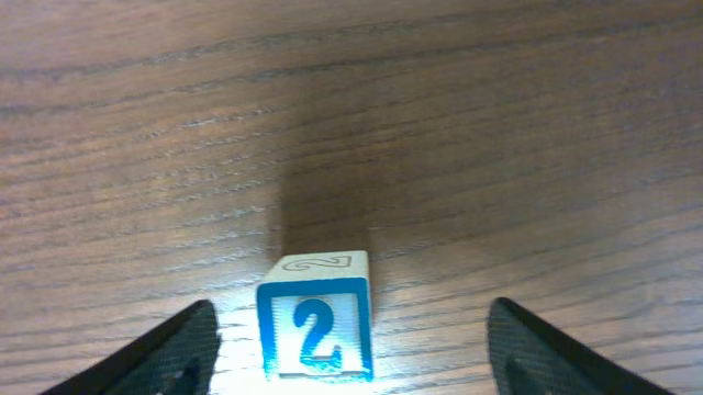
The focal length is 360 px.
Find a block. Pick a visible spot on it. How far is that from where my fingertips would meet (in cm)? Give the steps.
Where the fingertips would meet: pixel (347, 326), depth ≈ 9.5 cm
Block: pixel (313, 297), depth ≈ 9.2 cm
Ahead = object depth − fingertip depth = 9.2 − 9.5 = -0.3 cm
Right of the fingertips ≈ -0.9 cm
Down from the fingertips ≈ -0.8 cm
Straight-line distance = √(ahead² + right² + down²) = √((-0.3)² + (-0.9)² + (-0.8)²) = 1.2 cm
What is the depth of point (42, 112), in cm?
12.4
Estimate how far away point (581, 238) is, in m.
0.118
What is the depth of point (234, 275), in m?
0.125
